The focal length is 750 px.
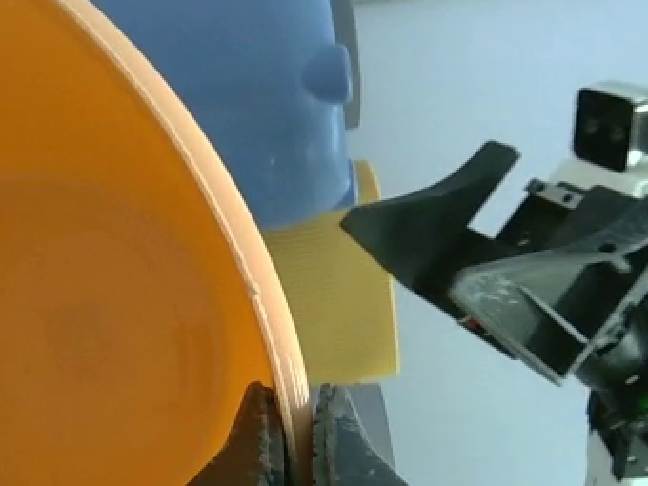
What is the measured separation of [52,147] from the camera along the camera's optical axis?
170 mm

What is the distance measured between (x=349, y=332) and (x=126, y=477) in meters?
0.520

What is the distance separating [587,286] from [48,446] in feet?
0.860

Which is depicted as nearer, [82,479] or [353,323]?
[82,479]

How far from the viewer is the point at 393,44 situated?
1.006 meters

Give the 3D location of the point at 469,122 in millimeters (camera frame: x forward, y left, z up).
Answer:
(1007, -192, 157)

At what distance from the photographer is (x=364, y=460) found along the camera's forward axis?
0.100 m

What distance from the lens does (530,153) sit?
3.299ft

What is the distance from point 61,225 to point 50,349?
0.031 m

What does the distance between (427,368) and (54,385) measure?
2.783ft

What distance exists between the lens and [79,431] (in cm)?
17.9

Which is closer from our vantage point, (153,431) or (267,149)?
(153,431)

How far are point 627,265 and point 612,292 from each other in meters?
0.014

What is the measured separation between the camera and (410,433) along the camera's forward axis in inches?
39.21

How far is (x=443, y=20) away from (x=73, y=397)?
36.11 inches

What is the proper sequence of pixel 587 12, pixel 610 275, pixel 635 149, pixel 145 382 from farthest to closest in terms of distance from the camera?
pixel 587 12 → pixel 635 149 → pixel 610 275 → pixel 145 382

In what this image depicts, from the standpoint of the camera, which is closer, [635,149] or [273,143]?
[635,149]

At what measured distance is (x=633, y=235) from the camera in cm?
35.1

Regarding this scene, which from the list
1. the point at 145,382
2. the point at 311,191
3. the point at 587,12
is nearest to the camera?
the point at 145,382

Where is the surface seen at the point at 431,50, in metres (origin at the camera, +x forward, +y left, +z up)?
(1.008, -0.141, 0.251)

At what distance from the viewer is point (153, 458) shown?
17.6cm

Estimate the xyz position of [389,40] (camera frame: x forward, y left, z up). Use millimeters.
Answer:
(1006, -85, 264)

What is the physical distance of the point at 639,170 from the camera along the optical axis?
0.411 metres
